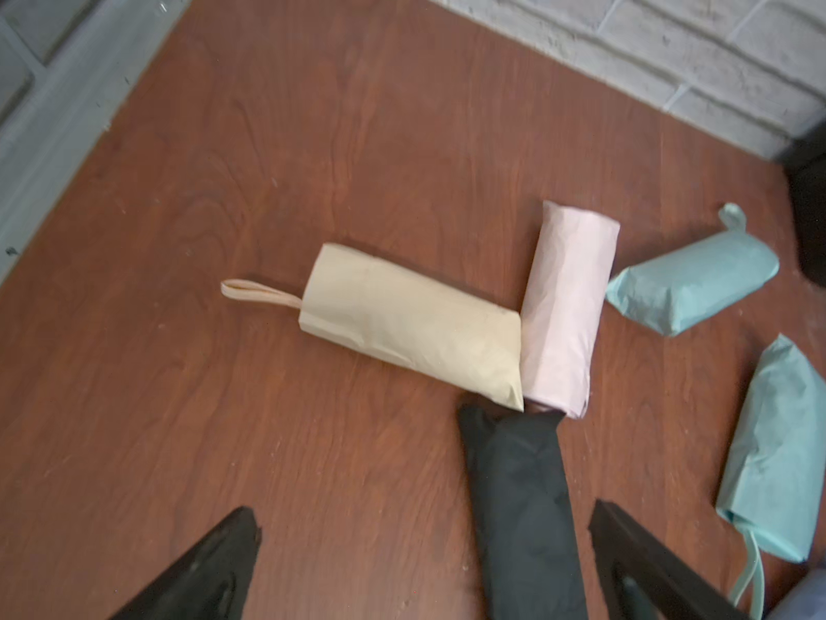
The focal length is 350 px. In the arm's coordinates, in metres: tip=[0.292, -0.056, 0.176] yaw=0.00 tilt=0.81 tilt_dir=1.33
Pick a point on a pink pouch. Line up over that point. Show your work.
Pink pouch: at (577, 239)
Where the gripper would land: (370, 468)
Error right in the image ≈ 0.161 m
Error up in the image ≈ 0.167 m
Image right, in the arm's axes = (cos(yaw), sin(yaw)) = (cos(0.00), sin(0.00)) = (1.000, 0.000)
Image up, in the arm's axes = (-sin(yaw), cos(yaw)) = (0.000, 1.000)
Move = error right · image right + error up · image up = 0.161 · (1.000, 0.000) + 0.167 · (0.000, 1.000) = (0.161, 0.167) m
New position = tip + move = (0.292, -0.056) + (0.161, 0.167) = (0.453, 0.111) m
Length of the move = √(0.161² + 0.167²) = 0.232 m
Lined up to begin with (within 0.02 m)? 0.232 ≥ 0.02, so no
